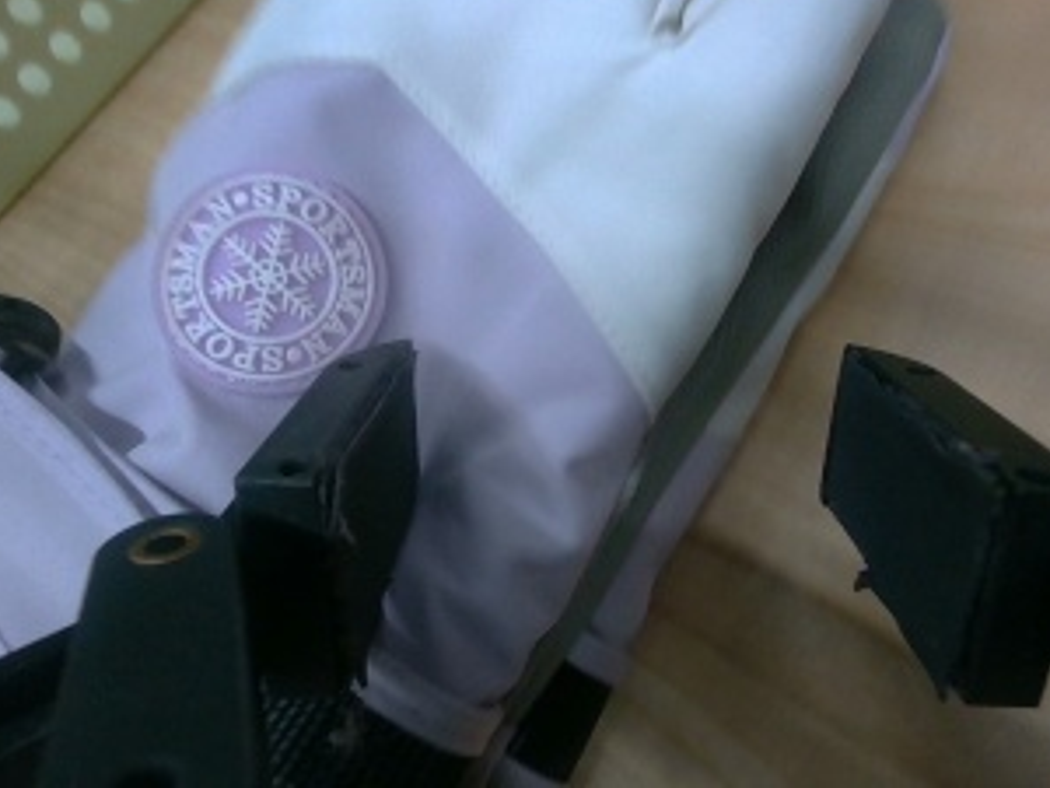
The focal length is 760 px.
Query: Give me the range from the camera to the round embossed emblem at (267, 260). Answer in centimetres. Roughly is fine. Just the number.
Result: 10
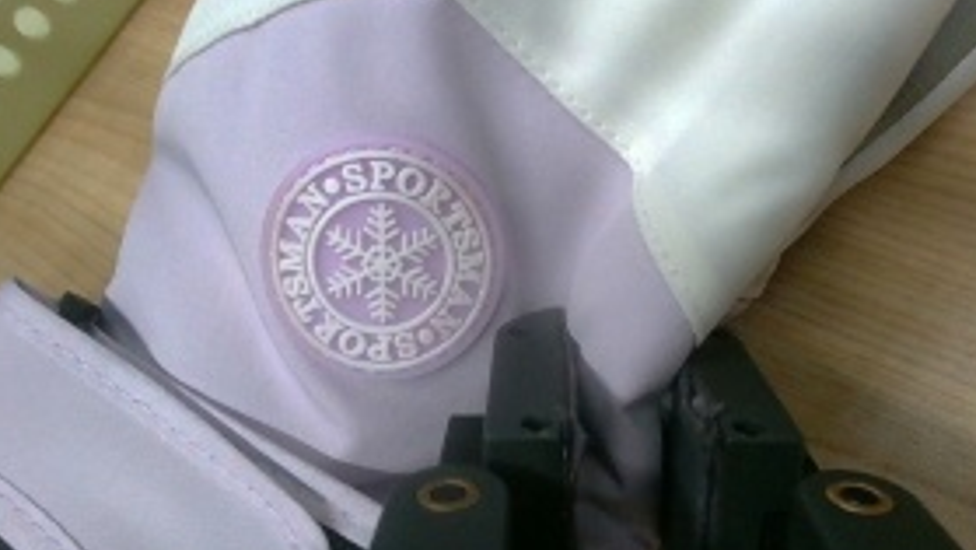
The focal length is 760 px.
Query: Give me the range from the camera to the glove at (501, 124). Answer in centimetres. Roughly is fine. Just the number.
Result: 9
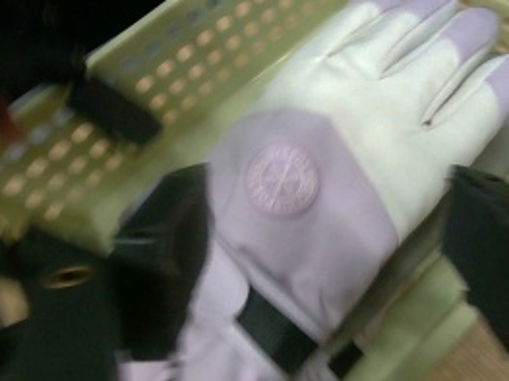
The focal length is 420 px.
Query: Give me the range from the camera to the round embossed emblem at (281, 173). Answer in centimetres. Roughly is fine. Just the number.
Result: 16
